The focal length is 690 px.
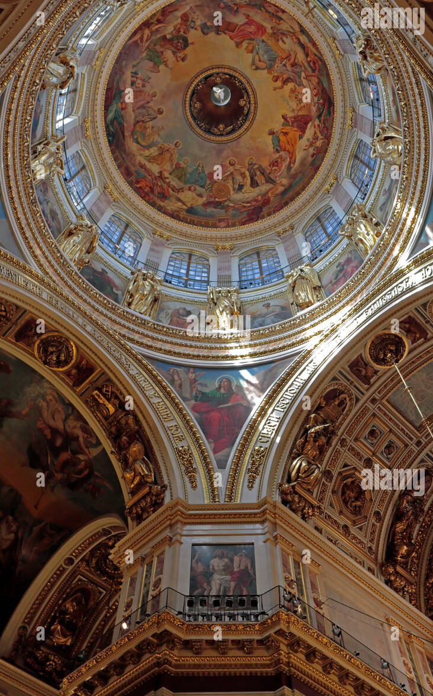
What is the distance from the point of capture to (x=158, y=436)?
16.2 meters

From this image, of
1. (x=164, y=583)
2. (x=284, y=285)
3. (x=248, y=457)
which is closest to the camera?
(x=164, y=583)

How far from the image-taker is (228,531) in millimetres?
14192

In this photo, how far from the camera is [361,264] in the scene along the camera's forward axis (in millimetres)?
18556

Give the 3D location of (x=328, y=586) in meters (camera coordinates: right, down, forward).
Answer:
(2.37, 5.03, 14.50)

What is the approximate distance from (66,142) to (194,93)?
6.15m

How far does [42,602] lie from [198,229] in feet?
42.2

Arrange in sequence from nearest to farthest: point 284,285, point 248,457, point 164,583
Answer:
point 164,583 → point 248,457 → point 284,285

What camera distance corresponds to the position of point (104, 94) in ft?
72.4

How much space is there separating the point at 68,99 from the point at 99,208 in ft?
10.9

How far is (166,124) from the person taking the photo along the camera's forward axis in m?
24.5

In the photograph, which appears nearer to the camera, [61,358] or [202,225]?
[61,358]

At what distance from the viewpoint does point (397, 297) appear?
1617 centimetres

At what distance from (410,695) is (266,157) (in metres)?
17.8

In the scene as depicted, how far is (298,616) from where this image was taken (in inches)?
473

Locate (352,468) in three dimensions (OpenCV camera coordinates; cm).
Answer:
(348, 307, 1759)

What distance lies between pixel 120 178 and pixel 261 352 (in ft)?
28.0

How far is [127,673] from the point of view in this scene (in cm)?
1149

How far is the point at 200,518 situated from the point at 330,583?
3.13m

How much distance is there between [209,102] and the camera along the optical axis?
2474cm

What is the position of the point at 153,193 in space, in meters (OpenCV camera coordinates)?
(-2.18, -5.32, 23.84)

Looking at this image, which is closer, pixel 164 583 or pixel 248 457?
pixel 164 583

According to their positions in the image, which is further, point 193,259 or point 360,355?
point 193,259
